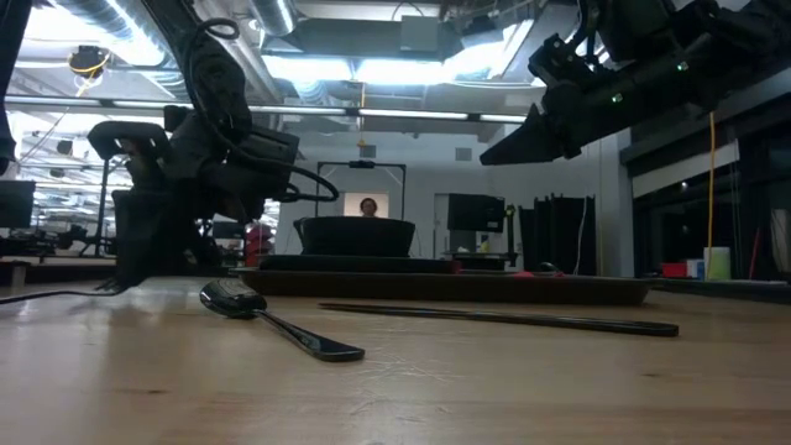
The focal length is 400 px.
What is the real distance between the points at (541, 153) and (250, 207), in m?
0.294
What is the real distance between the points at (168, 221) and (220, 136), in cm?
12.6
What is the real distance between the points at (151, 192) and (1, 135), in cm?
19.3
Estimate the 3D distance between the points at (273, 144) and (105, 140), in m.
0.171
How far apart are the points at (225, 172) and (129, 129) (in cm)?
8.9
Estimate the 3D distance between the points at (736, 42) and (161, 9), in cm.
56.1
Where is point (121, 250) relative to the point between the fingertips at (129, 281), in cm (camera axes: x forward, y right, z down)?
0.6, -1.0, -2.5
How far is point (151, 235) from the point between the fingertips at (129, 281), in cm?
4.1
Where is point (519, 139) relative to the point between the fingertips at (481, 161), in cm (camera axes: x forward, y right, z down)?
-2.9, 3.3, -1.8
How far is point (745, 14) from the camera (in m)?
0.352
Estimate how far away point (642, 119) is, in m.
0.387
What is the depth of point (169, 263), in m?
0.443
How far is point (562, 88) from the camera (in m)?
0.330
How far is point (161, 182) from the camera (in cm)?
36.8
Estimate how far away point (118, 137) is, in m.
0.312
